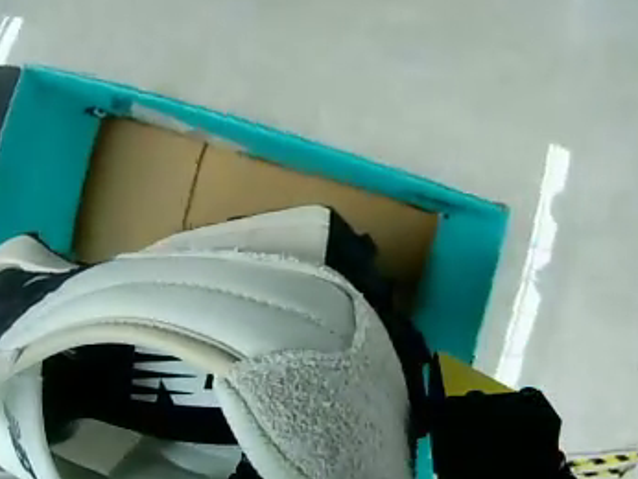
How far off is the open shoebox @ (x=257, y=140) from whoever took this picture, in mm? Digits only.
262
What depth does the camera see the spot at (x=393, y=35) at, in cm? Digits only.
114.3
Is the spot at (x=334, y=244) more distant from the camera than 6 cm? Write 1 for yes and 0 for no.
1
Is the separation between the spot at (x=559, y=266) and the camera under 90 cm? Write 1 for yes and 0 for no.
0
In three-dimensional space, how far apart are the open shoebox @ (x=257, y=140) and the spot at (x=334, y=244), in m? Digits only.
0.161
